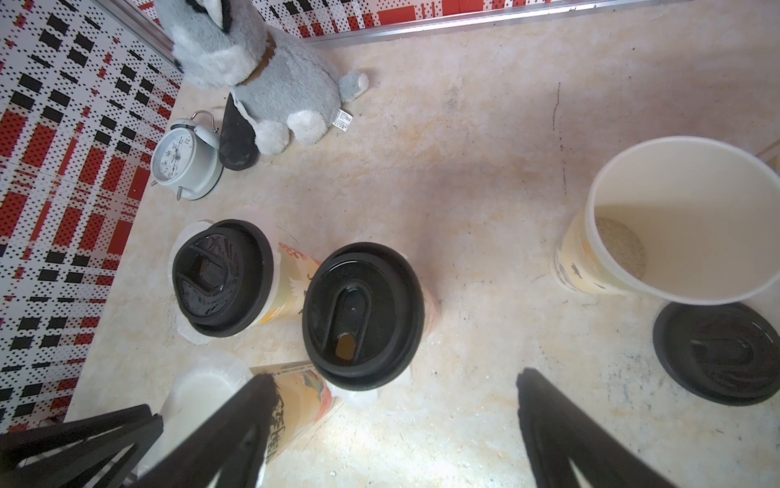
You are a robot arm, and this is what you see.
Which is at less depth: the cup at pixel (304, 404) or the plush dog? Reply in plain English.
The cup, it seems.

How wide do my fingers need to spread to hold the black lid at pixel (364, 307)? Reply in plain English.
8cm wide.

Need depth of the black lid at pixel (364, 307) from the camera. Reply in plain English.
I'd say 17cm.

